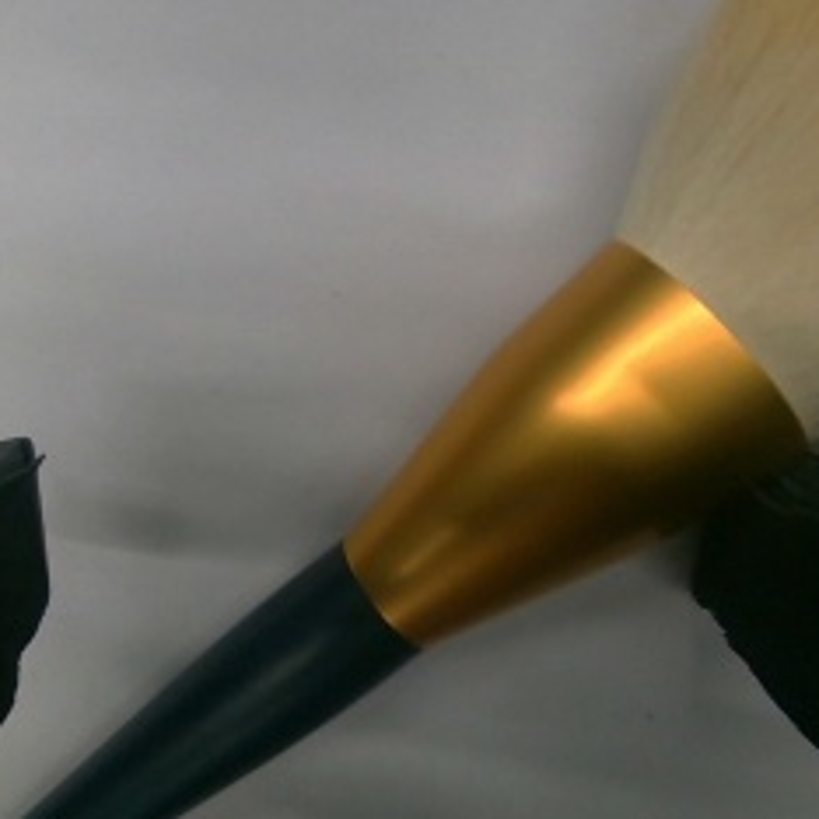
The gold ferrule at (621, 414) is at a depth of 3.1 in.
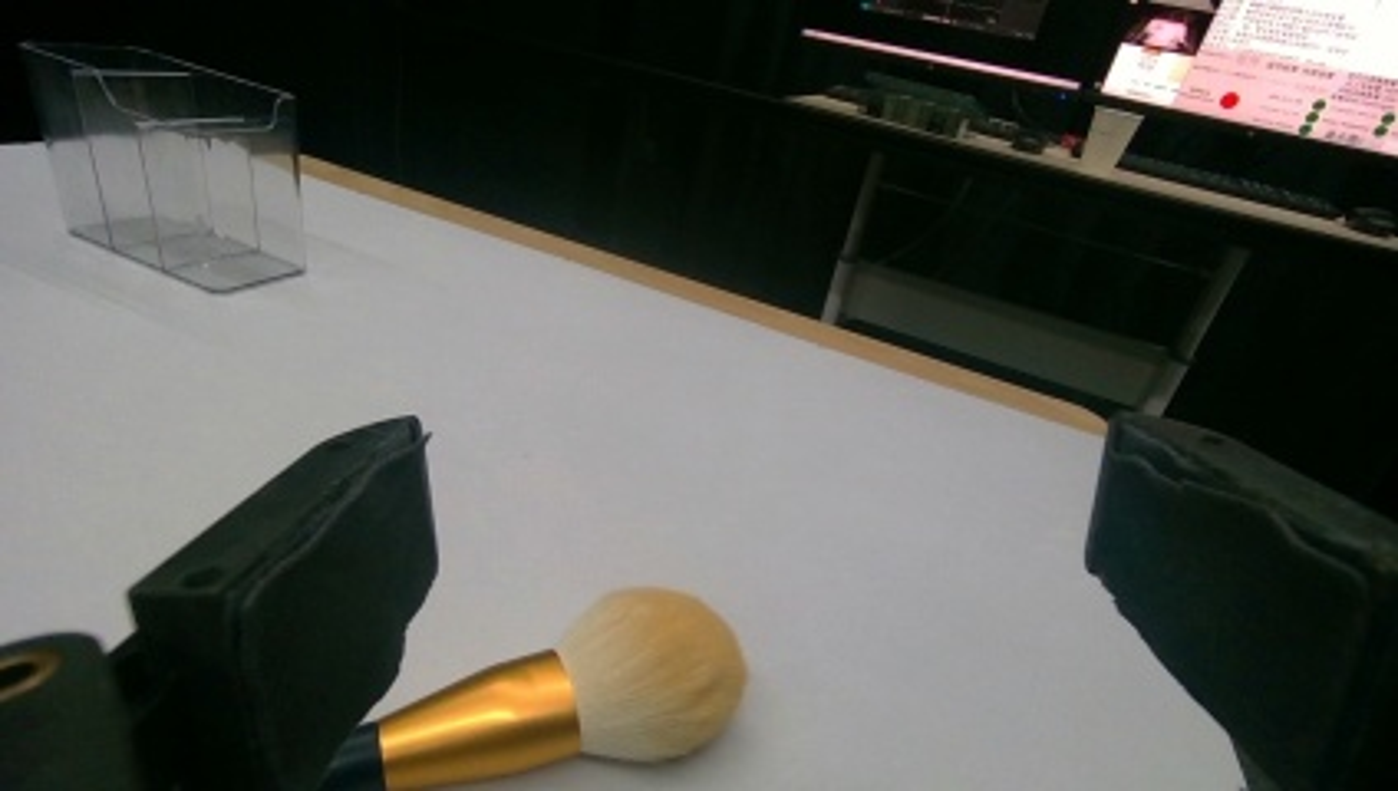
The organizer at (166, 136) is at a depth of 13.8 in.
